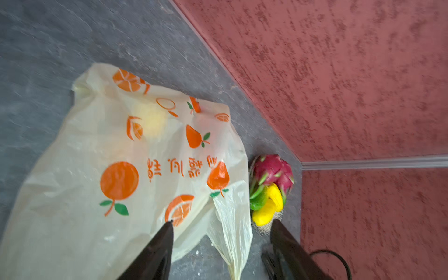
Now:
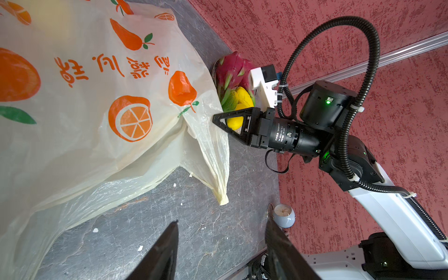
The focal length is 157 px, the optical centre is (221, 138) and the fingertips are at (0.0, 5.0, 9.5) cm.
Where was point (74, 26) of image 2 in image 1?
[166, 136]
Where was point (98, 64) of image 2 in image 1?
[170, 166]
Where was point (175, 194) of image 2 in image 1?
[195, 262]
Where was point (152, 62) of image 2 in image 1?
[204, 161]
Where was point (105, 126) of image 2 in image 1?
[161, 219]
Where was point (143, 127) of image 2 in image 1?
[184, 216]
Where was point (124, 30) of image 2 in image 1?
[192, 130]
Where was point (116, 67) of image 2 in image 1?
[181, 170]
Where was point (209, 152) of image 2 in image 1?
[230, 235]
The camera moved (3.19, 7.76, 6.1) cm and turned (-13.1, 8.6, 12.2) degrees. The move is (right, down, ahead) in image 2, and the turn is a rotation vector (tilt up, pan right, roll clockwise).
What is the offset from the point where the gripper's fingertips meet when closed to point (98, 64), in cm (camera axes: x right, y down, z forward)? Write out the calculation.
Match in image 1: (170, 166)
Lens distortion: small, but non-square pixels can throw off triangulation
Depth by eye ≈ 17.1 cm
Right of the camera ≈ -13.5 cm
Down from the camera ≈ -7.6 cm
Offset = (right, down, depth) - fingertips = (-13.5, -7.6, 17.1) - (0.0, 5.0, 9.5) = (-13.5, -12.6, 7.6) cm
Between the fingers? no
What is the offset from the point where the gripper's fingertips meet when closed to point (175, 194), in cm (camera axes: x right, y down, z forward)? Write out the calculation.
Match in image 1: (195, 262)
Lens distortion: small, but non-square pixels can throw off triangulation
Depth by eye ≈ 33.8 cm
Right of the camera ≈ -10.0 cm
Down from the camera ≈ 11.2 cm
Offset = (right, down, depth) - fingertips = (-10.0, 11.2, 33.8) - (0.0, 5.0, 9.5) = (-10.0, 6.2, 24.3) cm
Between the fingers? no
